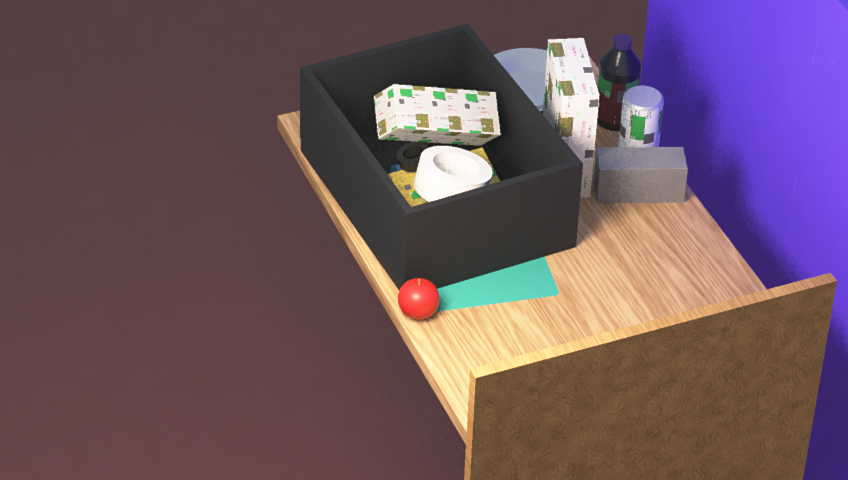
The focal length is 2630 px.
What is the depth value of the box near (436,115)? Measure in feet. Format: JSON Answer: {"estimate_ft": 13.6}
does pixel (730,458) sit further than 25 ft away from the lens
Format: JSON Answer: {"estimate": false}
How far back from the lens is pixel (373,122)? Measure in feet. Format: JSON Answer: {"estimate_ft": 14.3}
Estimate, in the real 3D scene, the distance from the bottle near (616,81) to the box near (436,115). Measure in feet. Format: JSON Answer: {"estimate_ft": 1.2}
Which is more close to camera, pixel (180,464) or pixel (504,183)? Format: JSON Answer: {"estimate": "pixel (504,183)"}
